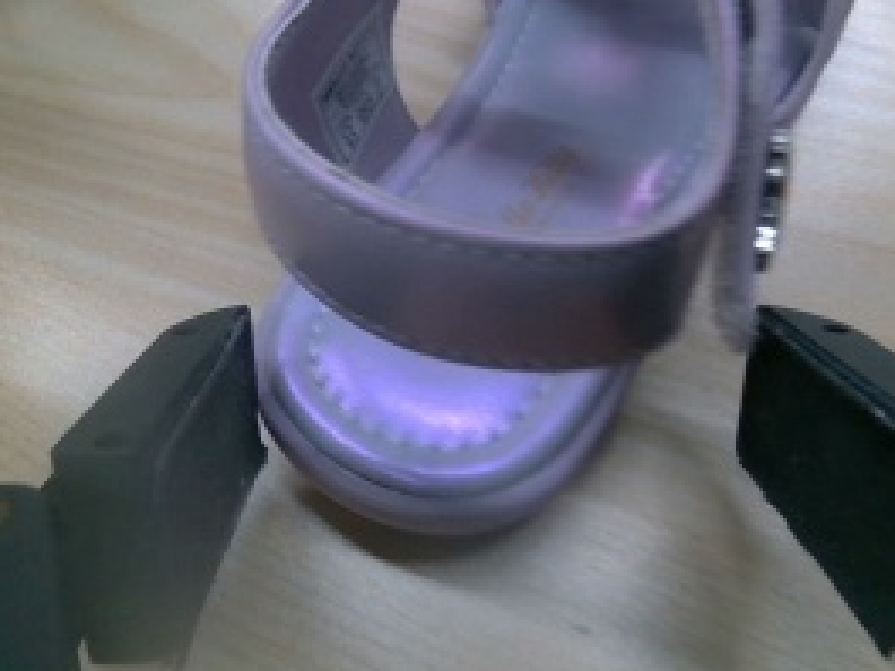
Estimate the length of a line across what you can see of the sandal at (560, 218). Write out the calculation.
Physical size ≈ 5.5 cm
Endpoints: (259, 218), (771, 218)
Size in pixels = 771 - 259 = 512 px
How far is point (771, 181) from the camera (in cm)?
8.1
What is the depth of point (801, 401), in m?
0.078
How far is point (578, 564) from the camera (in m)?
0.107
